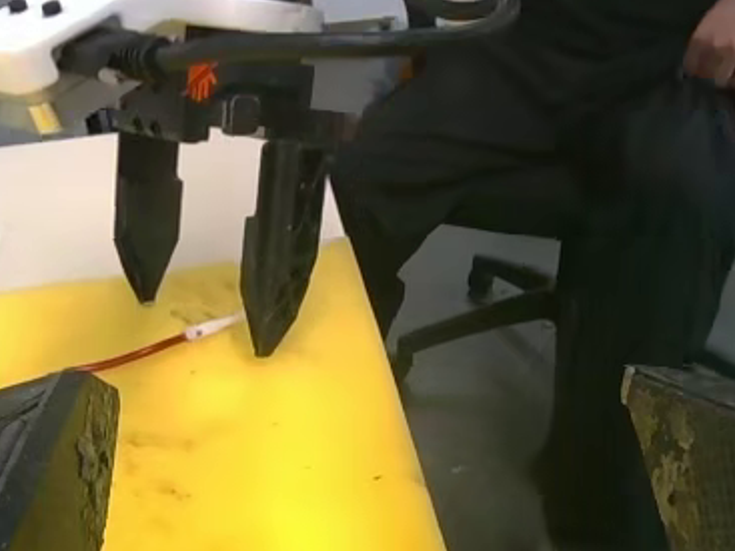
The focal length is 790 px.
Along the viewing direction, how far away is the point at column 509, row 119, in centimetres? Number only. 94.3
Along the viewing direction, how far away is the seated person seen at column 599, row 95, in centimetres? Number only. 94.3
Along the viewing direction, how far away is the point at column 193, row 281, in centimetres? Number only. 31.8
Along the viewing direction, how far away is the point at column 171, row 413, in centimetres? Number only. 25.1
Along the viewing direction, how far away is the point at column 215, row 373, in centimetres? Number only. 26.7
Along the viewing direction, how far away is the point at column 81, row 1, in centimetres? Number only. 23.9
